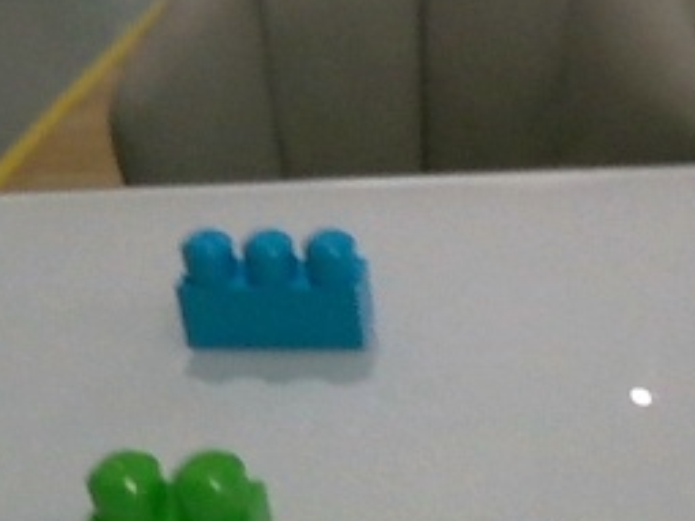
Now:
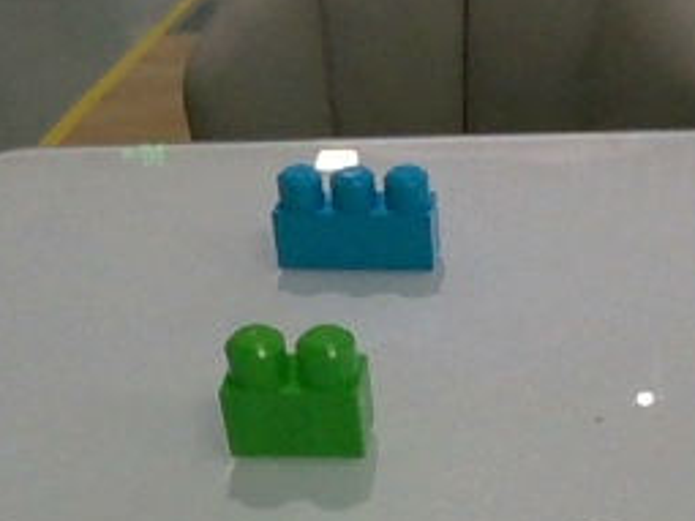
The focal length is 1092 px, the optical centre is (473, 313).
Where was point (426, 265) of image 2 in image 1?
[357, 344]
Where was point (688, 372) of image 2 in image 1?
[655, 478]
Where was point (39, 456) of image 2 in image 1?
out of view
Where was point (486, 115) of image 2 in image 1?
[446, 146]
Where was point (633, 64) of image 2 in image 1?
[605, 88]
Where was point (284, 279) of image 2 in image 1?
[194, 362]
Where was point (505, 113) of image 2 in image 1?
[467, 141]
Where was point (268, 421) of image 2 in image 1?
out of view
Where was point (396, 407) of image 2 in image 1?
out of view
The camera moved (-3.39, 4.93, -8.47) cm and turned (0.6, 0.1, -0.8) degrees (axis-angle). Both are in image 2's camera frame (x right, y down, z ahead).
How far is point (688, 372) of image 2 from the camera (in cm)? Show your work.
In image 1: (655, 478)
Lens distortion: small
Corrected for the turn = (655, 478) rotated by (-0.6, -0.1, 0.8) degrees = (651, 492)
Parallax in y = 492 - 372 = 120 px
Pixels from centre = 492 - 313 = 179 px
Depth = (focal length · move down - pixels from centre · move ahead) / parallax = (1092 · 4.93 - 179 · (-8.47)) / 120 = (5383.56 - (-1516.13)) / 120 = 6899.69 / 120 = 57.5 cm
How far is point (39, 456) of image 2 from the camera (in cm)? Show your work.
In image 1: out of view, so can't triangulate
Estimated depth ≈ 52.4 cm
